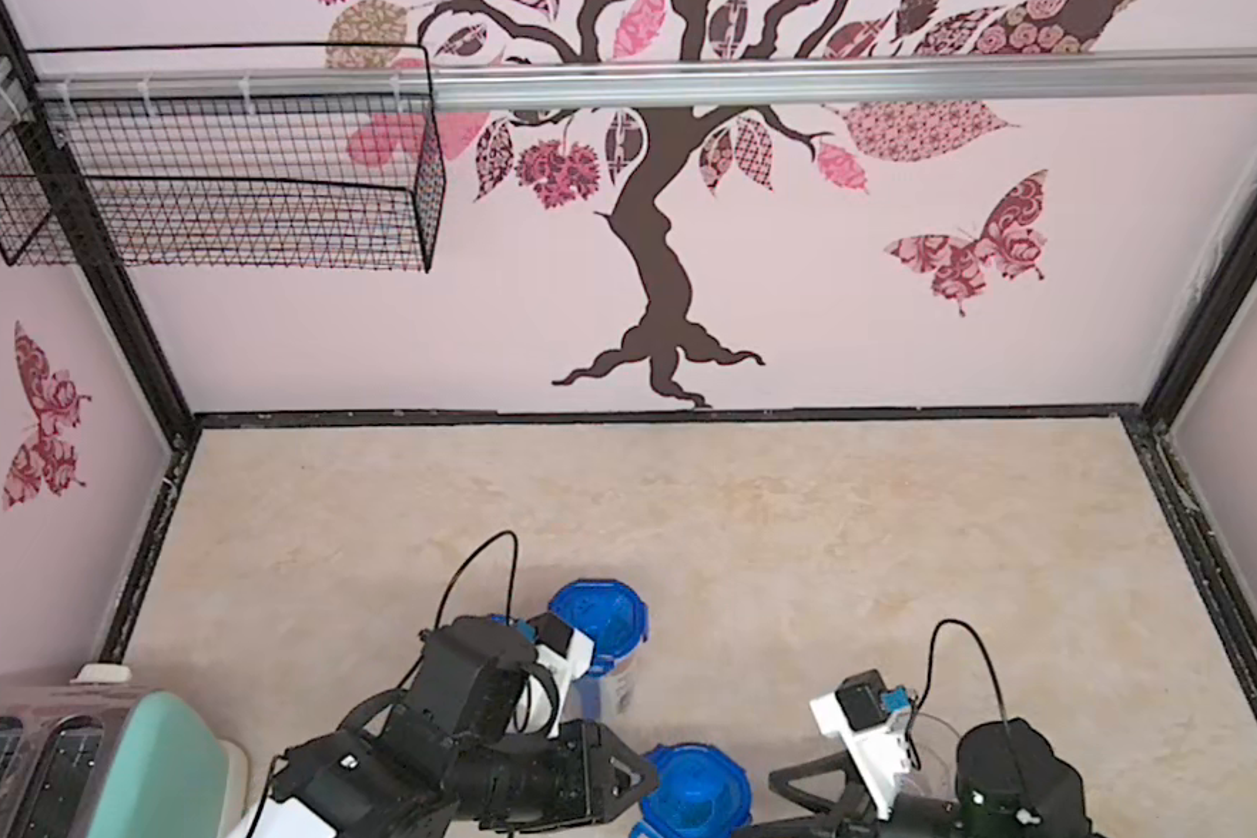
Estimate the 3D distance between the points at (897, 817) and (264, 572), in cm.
71.2
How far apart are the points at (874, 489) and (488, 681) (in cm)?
68.1
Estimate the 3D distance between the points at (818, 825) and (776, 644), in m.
0.37
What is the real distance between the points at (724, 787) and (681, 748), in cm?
4.4
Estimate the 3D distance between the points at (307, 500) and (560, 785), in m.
0.61
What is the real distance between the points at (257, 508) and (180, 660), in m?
0.20
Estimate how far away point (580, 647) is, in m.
0.75
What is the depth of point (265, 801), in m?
0.53
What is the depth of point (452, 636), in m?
0.61
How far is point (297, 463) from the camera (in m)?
1.20
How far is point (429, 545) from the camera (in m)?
1.12
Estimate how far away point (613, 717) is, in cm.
95.0
